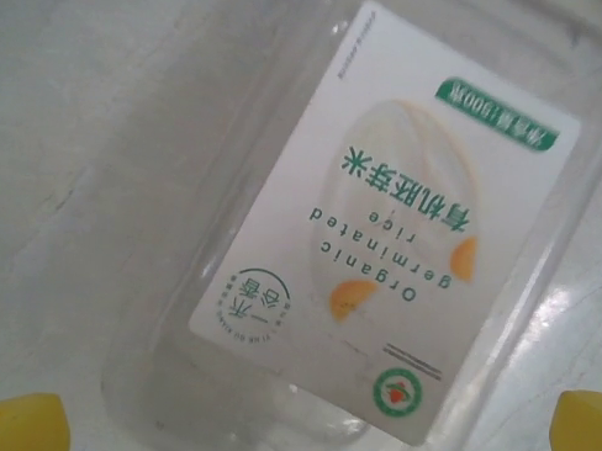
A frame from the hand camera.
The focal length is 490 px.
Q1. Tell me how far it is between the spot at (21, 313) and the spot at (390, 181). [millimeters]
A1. Roughly 120mm.

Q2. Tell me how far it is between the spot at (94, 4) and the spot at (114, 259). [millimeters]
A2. Roughly 83mm.

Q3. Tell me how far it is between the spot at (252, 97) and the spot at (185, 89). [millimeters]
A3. Roughly 22mm.

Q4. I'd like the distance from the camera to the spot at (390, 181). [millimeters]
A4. Roughly 113mm.

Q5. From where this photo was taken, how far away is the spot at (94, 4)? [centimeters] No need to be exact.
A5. Roughly 16cm.

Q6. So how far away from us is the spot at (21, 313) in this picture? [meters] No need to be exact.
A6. Roughly 0.15m.

